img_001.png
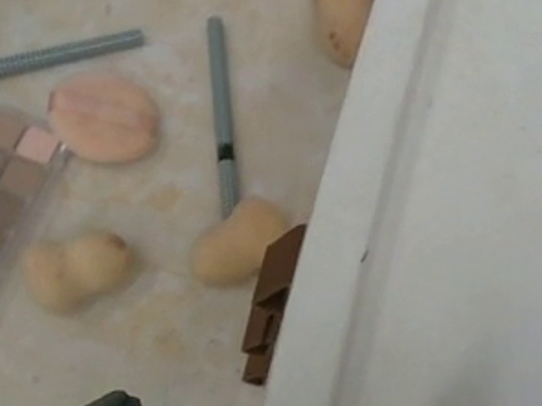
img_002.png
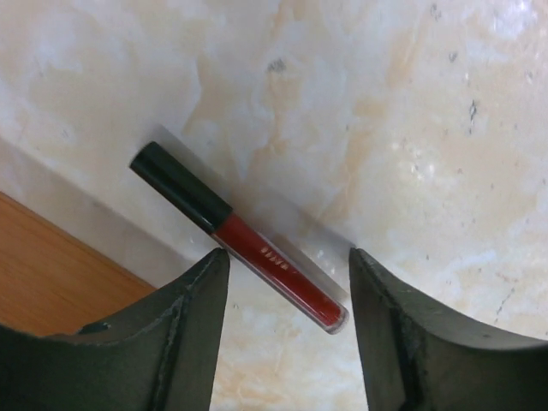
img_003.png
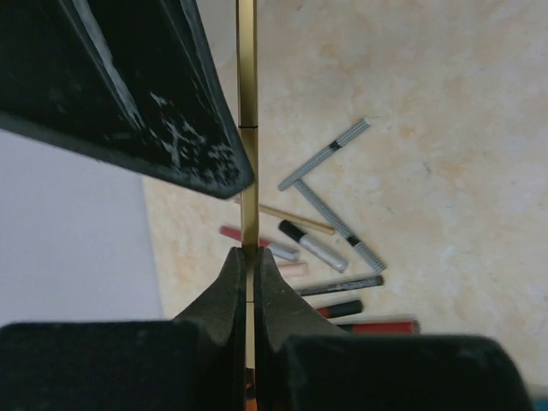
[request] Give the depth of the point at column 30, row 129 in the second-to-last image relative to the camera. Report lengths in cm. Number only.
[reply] 14.3
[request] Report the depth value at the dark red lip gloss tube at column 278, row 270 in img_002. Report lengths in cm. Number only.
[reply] 14.4
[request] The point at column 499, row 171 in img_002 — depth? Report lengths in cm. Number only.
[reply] 13.0
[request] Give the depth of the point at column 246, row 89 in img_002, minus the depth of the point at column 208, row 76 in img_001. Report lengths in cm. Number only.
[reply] -37.0
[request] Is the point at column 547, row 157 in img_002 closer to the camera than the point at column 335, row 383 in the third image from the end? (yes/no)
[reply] Yes.
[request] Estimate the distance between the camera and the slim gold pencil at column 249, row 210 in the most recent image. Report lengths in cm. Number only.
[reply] 13.7
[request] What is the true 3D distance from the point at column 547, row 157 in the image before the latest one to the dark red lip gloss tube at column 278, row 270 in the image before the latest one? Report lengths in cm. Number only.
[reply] 10.6
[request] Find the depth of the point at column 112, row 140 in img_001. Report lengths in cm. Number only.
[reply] 46.0
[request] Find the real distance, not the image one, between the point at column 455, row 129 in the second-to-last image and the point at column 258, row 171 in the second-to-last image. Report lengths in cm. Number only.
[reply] 7.2
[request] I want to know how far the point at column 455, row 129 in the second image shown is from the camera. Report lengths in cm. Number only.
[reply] 12.6
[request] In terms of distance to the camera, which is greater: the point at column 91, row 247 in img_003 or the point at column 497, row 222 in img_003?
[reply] point at column 91, row 247 in img_003
